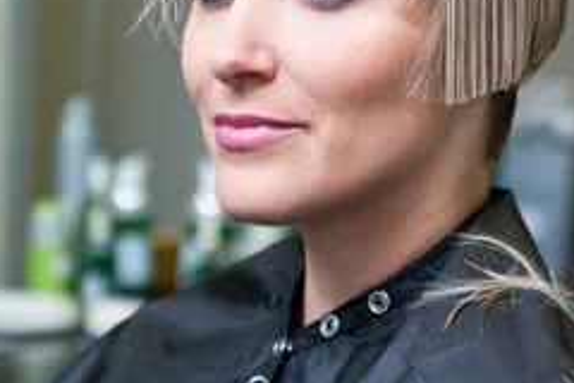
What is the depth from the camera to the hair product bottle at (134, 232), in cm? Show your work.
Edges: (129, 153), (132, 296)
Physical span parallel to the image plane ~ 26.9 cm
Span in pixels = sqrt((132 - 129)**2 + (296 - 153)**2) = 143 px
Focal length ~ 1640 px
Distance from the camera = focal length * physical span / span in pixels = 1640 * 26.9 / 143 = 308.5 cm
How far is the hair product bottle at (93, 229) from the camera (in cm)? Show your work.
Edges: (97, 152), (93, 300)
Physical span parallel to the image plane ~ 28.0 cm
Span in pixels = sqrt((97 - 93)**2 + (300 - 152)**2) = 148 px
Distance from the camera = focal length * physical span / span in pixels = 1640 * 28.0 / 148 = 310.3 cm
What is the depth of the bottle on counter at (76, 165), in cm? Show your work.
Edges: (83, 95), (67, 218)
Physical span parallel to the image plane ~ 24.8 cm
Span in pixels = sqrt((83 - 67)**2 + (218 - 95)**2) = 124 px
Distance from the camera = focal length * physical span / span in pixels = 1640 * 24.8 / 124 = 328.0 cm
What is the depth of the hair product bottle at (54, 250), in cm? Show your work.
Edges: (52, 195), (52, 293)
Physical span parallel to the image plane ~ 18.7 cm
Span in pixels = 293 - 195 = 98 px
Distance from the camera = focal length * physical span / span in pixels = 1640 * 18.7 / 98 = 312.9 cm
